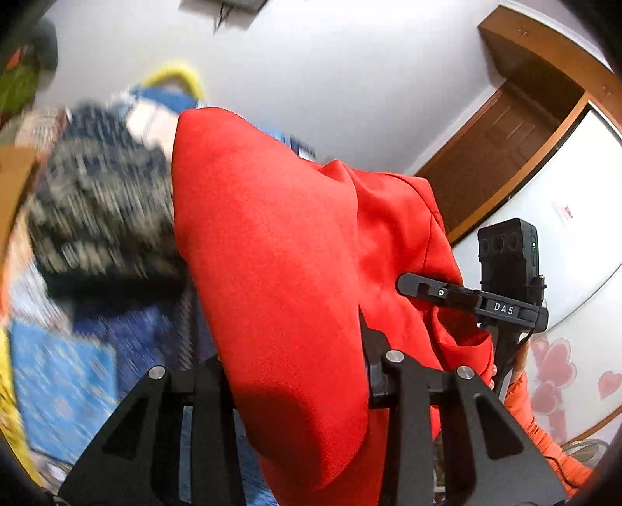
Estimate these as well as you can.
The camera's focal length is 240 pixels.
Operator: Now determine: the spot at (181, 165) or the spot at (295, 108), which is farther from the camera?
Robot: The spot at (295, 108)
Operator: Compute the depth of the spot at (107, 257) in camera coordinates. A rough figure will do.
Robot: 172 millimeters
Operator: From the spot at (282, 343), how far is the spot at (385, 166)? A rough figure will do.
Robot: 2250 millimeters
Operator: Which is further off, the spot at (282, 343) or the spot at (376, 112)?
Robot: The spot at (376, 112)
